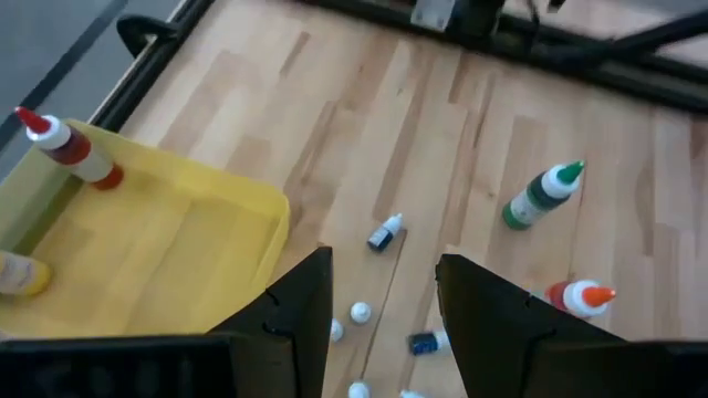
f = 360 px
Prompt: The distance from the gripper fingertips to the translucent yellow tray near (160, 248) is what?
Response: About 13.4 in.

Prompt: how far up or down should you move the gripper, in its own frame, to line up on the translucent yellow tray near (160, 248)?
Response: Down by 4.6 in.

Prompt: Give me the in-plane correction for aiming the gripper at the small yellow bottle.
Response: Left by 12.3 in, then down by 4.6 in.

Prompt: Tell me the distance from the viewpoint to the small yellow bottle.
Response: About 12.8 in.

